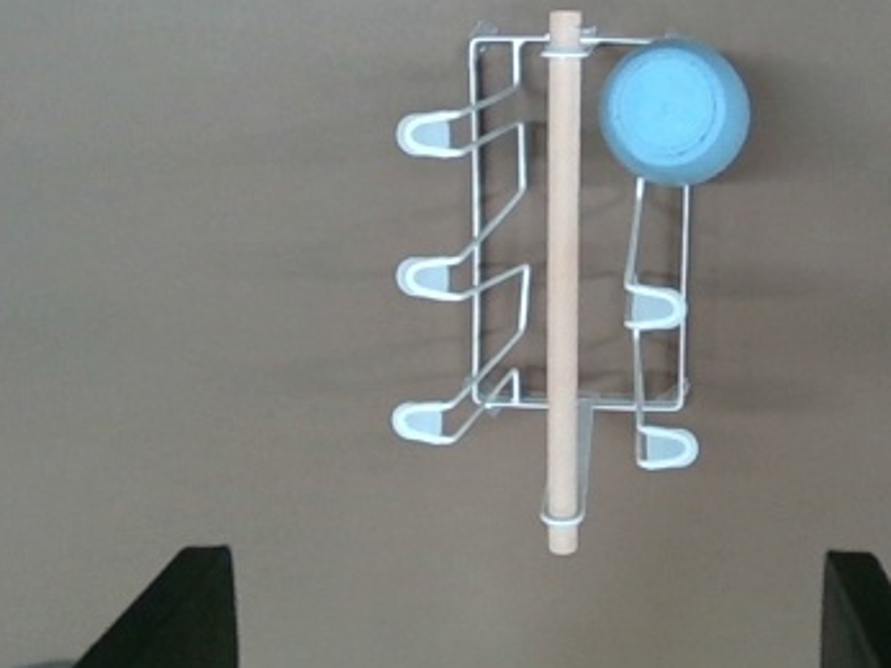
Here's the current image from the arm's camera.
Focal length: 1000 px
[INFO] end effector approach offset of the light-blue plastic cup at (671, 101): 28.8 cm.
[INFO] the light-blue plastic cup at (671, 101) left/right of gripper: Right.
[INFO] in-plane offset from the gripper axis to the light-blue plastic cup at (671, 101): 4.6 cm to the right / 9.6 cm up.
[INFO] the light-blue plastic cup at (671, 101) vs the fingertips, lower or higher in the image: Higher.
